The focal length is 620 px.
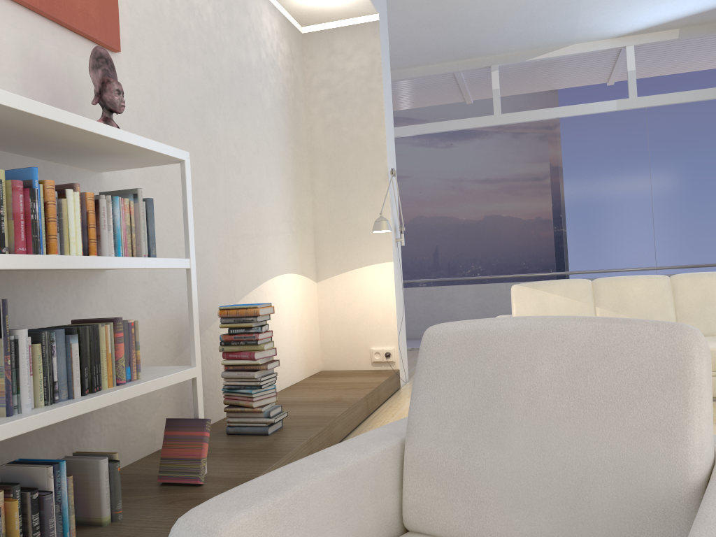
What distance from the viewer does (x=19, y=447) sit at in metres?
2.30

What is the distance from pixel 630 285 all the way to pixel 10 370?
4428 mm

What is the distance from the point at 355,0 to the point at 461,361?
4359mm

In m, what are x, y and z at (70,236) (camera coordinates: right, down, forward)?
(-0.96, -0.11, 2.06)

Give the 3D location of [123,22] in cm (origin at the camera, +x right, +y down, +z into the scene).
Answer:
(-115, -121, 305)

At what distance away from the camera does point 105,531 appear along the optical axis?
210 centimetres

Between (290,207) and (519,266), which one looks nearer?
(290,207)

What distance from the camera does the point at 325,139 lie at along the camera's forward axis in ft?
18.0

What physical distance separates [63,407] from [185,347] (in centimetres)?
151

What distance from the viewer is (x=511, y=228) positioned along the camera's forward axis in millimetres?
13723

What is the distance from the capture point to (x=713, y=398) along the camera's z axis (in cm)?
418

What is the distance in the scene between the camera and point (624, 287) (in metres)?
4.90

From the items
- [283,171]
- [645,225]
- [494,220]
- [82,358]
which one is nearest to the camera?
[82,358]

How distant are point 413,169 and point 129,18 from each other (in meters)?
9.96

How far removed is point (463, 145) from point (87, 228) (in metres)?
11.8

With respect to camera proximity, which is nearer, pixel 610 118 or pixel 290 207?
pixel 290 207

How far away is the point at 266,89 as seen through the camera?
4.69 metres

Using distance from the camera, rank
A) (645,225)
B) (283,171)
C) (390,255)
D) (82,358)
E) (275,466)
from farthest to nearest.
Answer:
(645,225), (390,255), (283,171), (275,466), (82,358)

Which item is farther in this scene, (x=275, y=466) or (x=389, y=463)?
(x=275, y=466)

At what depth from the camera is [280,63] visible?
16.4 ft

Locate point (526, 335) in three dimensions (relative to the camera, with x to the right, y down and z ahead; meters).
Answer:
(0.37, 0.15, 1.38)

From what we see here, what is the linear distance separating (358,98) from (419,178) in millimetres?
7520

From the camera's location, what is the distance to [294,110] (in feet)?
17.2
